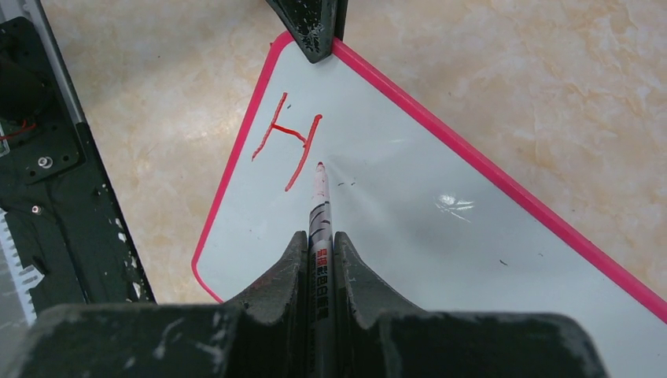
nearer the camera? the whiteboard at (409, 236) or the table at (512, 72)
(A) the whiteboard
(B) the table
A
Estimate how far from the lens the marker at (321, 228) is.
(A) 26.6 cm
(B) 14.1 cm
B
What is the distance between the camera and the spot at pixel (494, 268)?
(A) 17.7 cm
(B) 35.0 cm
A
what is distance of the spot at pixel (291, 45) to the camera
(A) 74.5 cm
(B) 36.2 cm
(C) 17.6 cm
(D) 153.3 cm
C
the depth at the spot at pixel (226, 260)?
(A) 137.0 cm
(B) 63.9 cm
(C) 29.8 cm
C
